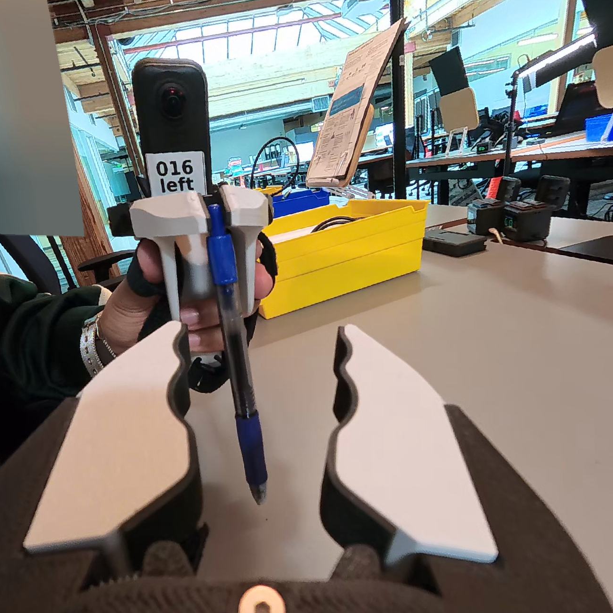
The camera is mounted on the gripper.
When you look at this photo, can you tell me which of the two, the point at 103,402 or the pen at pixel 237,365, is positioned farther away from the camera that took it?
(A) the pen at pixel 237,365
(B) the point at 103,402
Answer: A
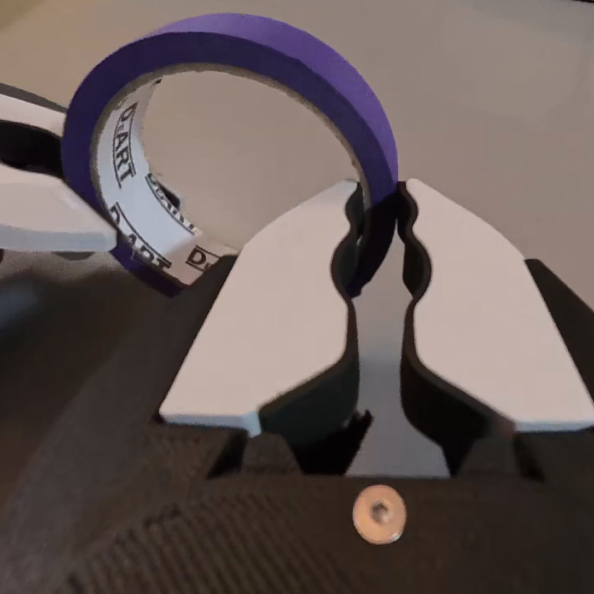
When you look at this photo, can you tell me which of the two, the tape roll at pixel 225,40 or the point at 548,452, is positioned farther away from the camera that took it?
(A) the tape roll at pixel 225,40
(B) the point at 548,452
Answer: A
